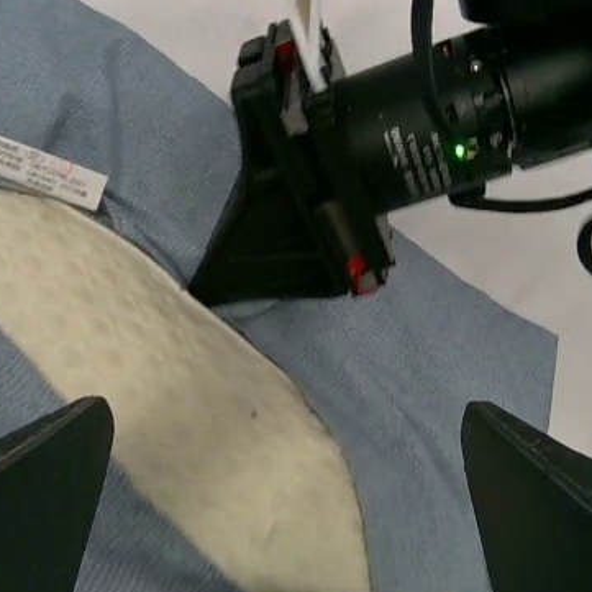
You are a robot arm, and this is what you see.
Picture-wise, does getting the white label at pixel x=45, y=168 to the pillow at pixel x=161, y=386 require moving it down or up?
down
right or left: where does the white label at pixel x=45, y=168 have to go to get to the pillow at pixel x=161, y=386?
right
